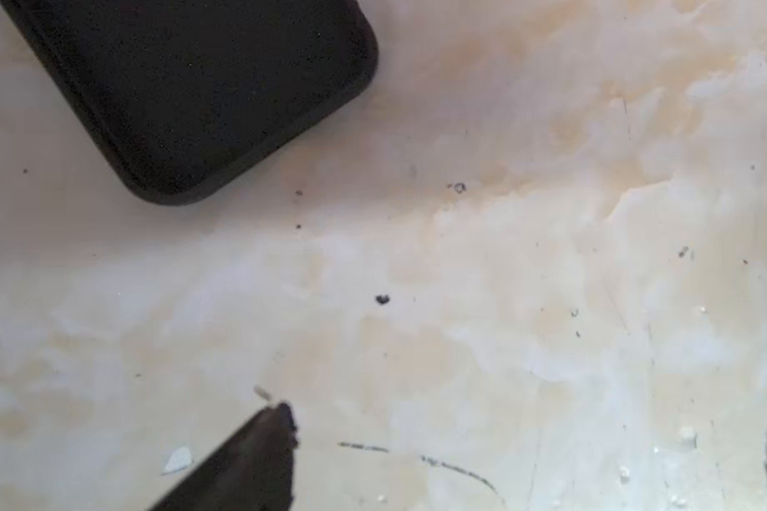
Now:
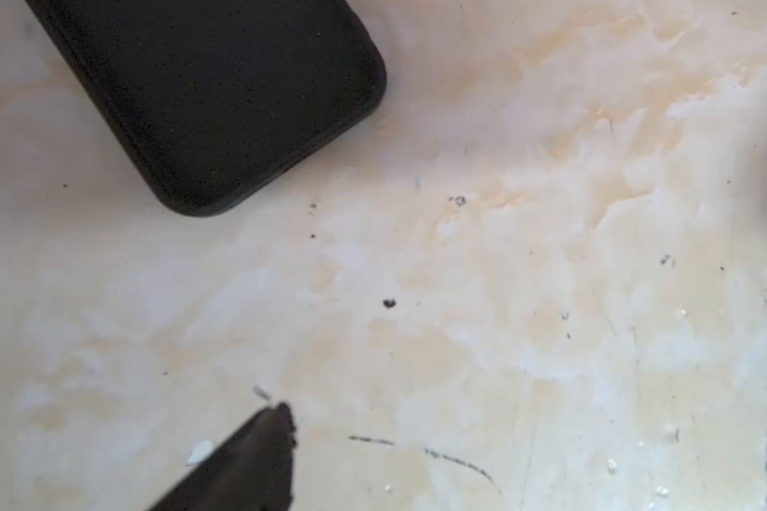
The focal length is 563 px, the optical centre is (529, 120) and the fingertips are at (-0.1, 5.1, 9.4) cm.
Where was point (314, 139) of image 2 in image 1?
[299, 120]
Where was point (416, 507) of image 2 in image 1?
out of view
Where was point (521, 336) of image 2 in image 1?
[527, 334]
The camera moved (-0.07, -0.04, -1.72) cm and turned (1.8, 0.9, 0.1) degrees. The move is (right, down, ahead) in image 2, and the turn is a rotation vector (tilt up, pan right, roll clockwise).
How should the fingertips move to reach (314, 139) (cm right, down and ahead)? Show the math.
In image 1: (299, 120)
Lens distortion: small
With the camera's turn undone = (299, 120) rotated by (-1.8, -0.9, -0.1) degrees = (289, 138)
Shift in x = 289 - 314 = -25 px
Pixels from centre = 289 - 529 = -240 px
Depth = (focal length * move right - pixels from centre * move ahead) / shift = (563 * (-0.07) - (-240) * (-1.72)) / (-25) = (-39.41 - 412.8) / (-25) = -452.21 / (-25) = 18.1 cm
Right of the camera = (x - centre x) * depth / focal length = (314 - 529) * 18.1 / 563 = -6.9 cm
Down from the camera = (y - centre y) * depth / focal length = (139 - 120) * 18.1 / 563 = 0.6 cm
From the fingertips = (right, down, depth) - fingertips = (-6.9, 0.6, 18.1) - (-0.1, 5.1, 9.4) = (-6.8, -4.5, 8.7) cm
Between the fingers? no
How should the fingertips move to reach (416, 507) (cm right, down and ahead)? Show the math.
In image 1: out of view, so can't triangulate
Depth by eye ~ 17.5 cm
Right of the camera ~ -3.5 cm
Down from the camera ~ 11.3 cm
From the fingertips = (right, down, depth) - fingertips = (-3.5, 11.3, 17.5) - (-0.1, 5.1, 9.4) = (-3.4, 6.2, 8.1) cm
Between the fingers? no
